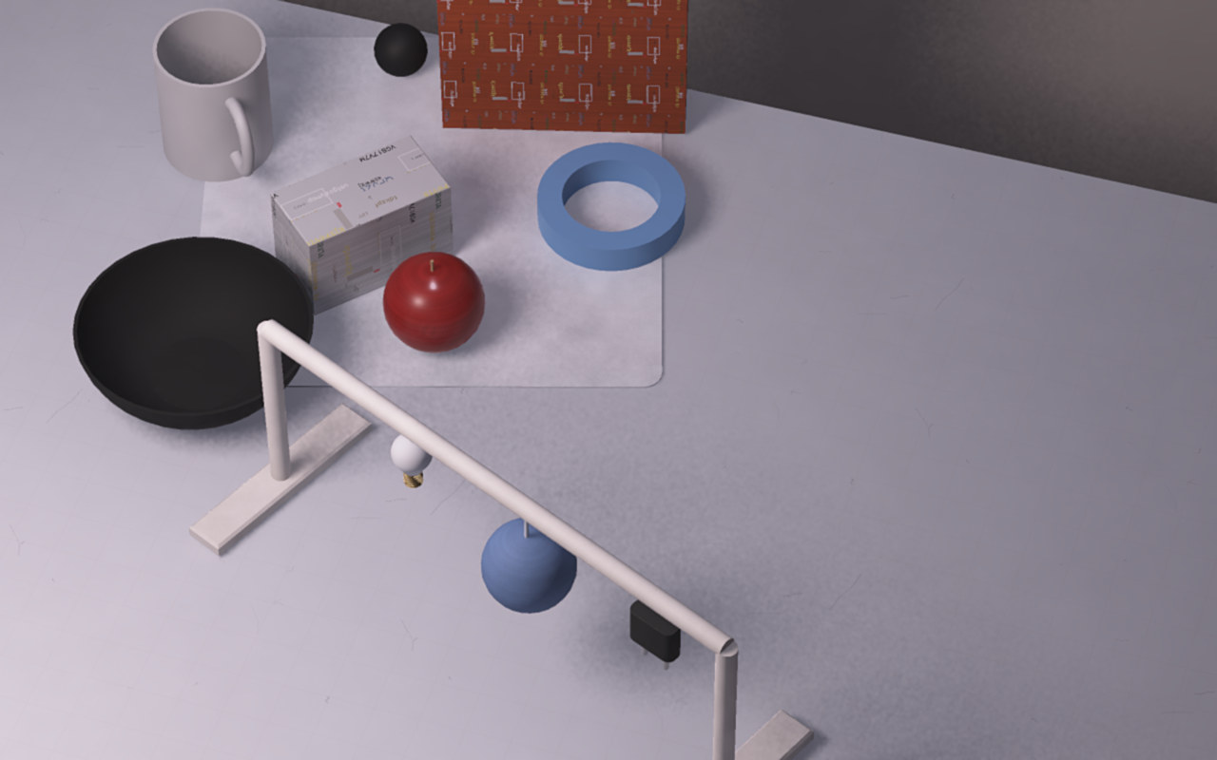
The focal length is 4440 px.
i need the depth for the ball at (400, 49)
11.5 ft
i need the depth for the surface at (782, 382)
10.9 ft
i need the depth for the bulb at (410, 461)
10.1 ft
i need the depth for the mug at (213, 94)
11.1 ft
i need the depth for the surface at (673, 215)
11.1 ft
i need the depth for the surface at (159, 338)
10.9 ft
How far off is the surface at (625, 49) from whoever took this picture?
11.2 ft
